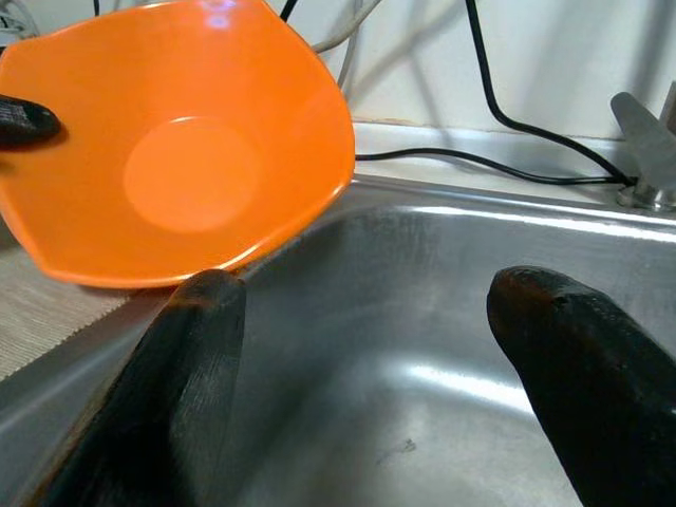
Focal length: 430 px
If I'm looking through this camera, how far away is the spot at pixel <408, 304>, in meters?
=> 0.371 meters
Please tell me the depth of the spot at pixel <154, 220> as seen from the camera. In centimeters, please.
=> 25.4 centimeters
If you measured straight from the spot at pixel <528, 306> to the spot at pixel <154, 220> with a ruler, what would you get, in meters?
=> 0.230 meters
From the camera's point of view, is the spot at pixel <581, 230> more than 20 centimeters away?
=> yes
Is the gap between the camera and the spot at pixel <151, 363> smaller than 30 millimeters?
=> no
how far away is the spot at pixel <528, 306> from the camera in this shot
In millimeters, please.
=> 84 millimeters
